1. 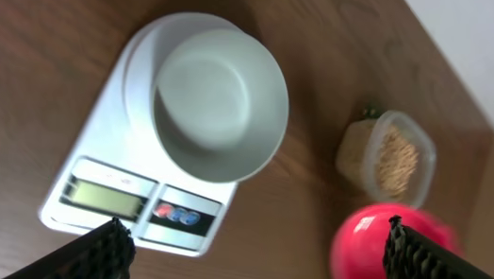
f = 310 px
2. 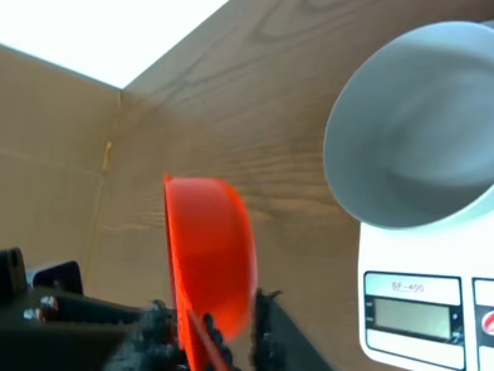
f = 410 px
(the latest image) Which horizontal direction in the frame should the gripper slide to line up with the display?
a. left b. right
b
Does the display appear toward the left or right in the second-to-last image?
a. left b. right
a
